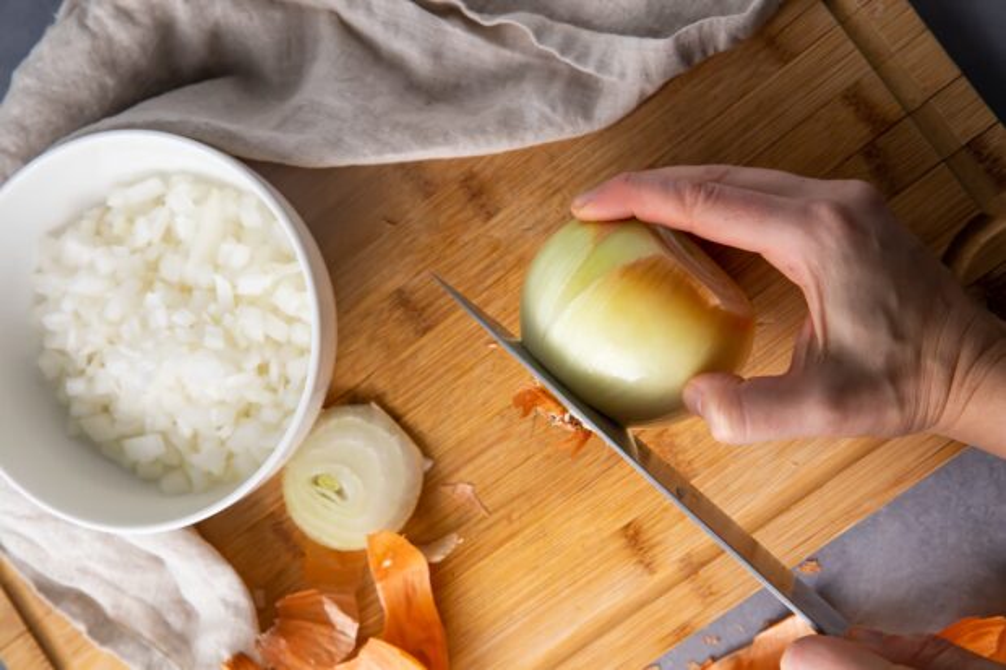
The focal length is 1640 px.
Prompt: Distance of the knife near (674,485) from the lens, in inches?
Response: Estimated at 22.5 inches.

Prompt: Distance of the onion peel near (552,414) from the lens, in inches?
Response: Estimated at 24.6 inches.

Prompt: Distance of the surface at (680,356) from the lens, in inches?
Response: Estimated at 22.2 inches.

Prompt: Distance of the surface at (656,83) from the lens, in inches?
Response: Estimated at 23.9 inches.

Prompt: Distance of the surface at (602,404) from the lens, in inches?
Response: Estimated at 22.7 inches.

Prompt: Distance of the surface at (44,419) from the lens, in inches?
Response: Estimated at 24.6 inches.

